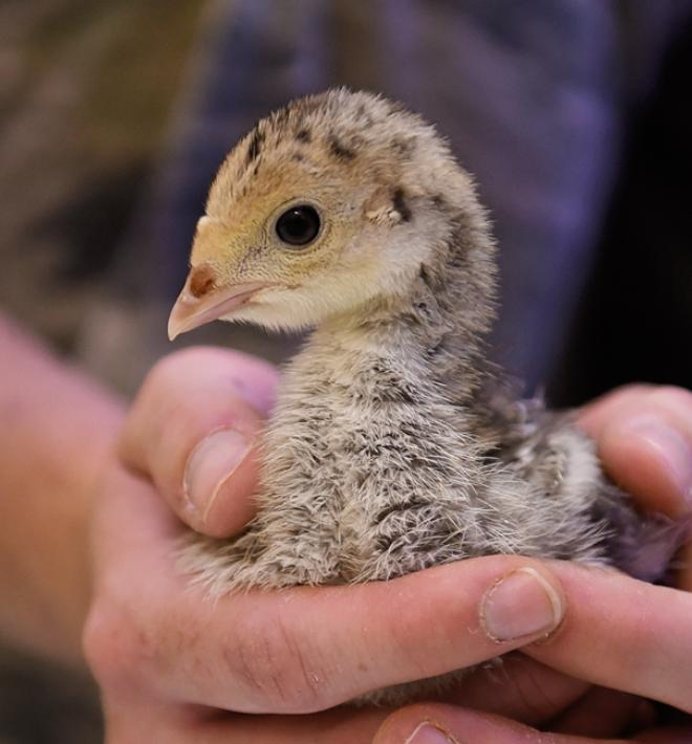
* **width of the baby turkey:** 57 millimeters
